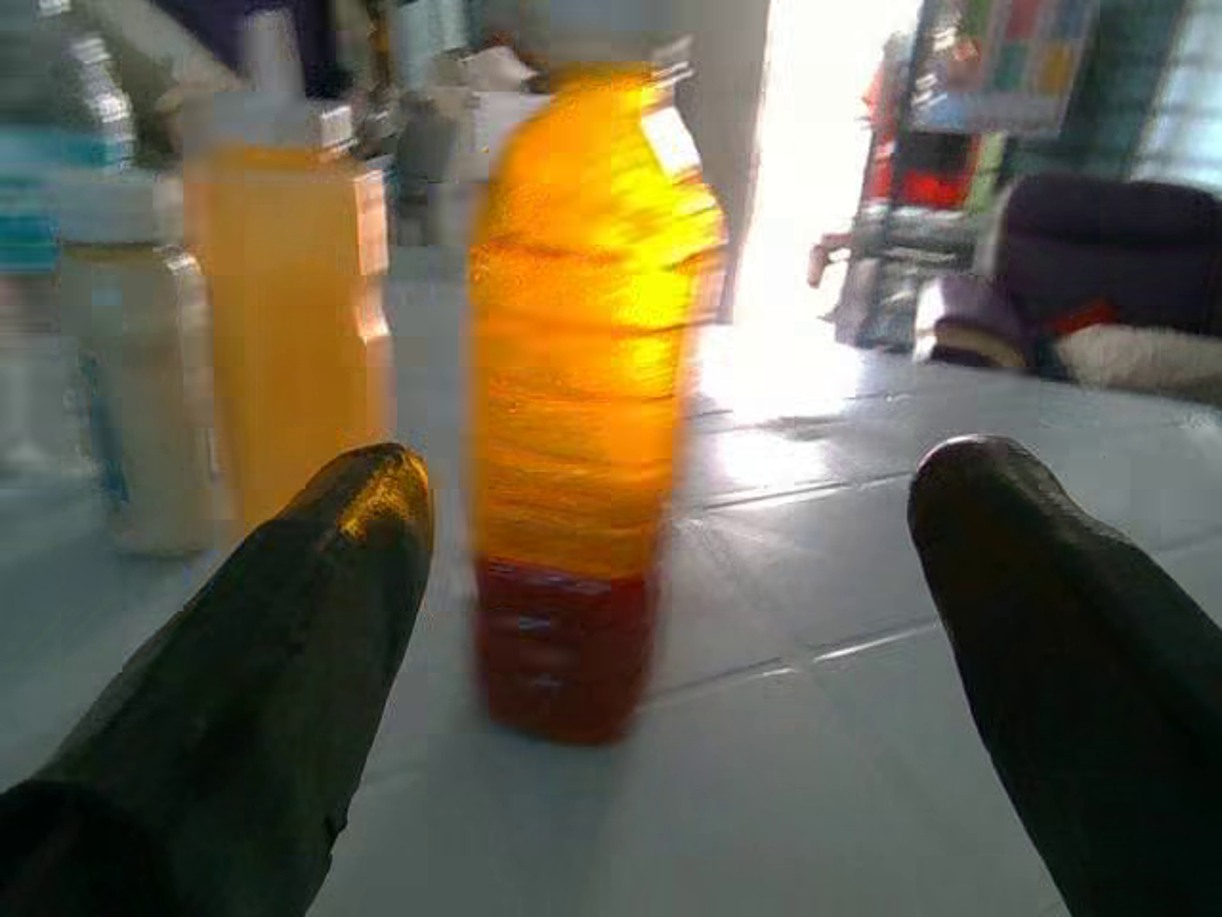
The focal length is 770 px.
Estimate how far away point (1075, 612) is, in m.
0.069
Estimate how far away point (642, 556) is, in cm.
20.2
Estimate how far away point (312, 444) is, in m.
0.235
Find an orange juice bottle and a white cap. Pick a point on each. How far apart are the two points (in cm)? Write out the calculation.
Orange juice bottle: pixel (596, 249), depth ~ 17.2 cm
White cap: pixel (100, 205), depth ~ 24.3 cm
Gap across the image ~ 16.1 cm
Depth gap = 24.3 - 17.2 = 7.1 cm
Distance = sqrt(gap across the image**2 + depth gap**2) = sqrt(16.1**2 + 7.1**2) = 17.6 cm
